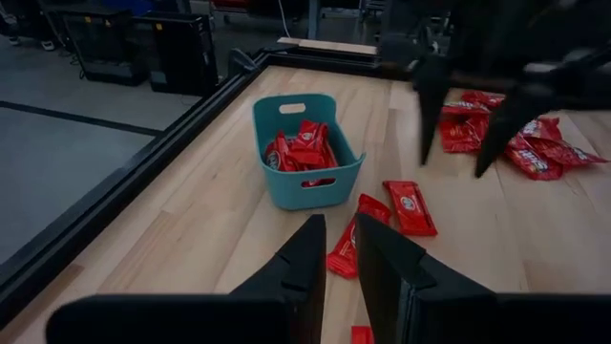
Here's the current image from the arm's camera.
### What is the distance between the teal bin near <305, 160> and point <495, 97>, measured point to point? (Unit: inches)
Estimated: 14.2 inches.

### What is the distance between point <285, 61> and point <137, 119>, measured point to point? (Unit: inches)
Estimated: 69.3 inches.

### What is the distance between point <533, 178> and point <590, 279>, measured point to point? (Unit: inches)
Estimated: 5.3 inches.

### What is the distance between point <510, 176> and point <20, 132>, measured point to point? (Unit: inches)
Estimated: 99.2 inches.

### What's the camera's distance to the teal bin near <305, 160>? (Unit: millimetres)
Close to 325 millimetres.

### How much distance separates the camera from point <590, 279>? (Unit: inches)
Roughly 10.4 inches.

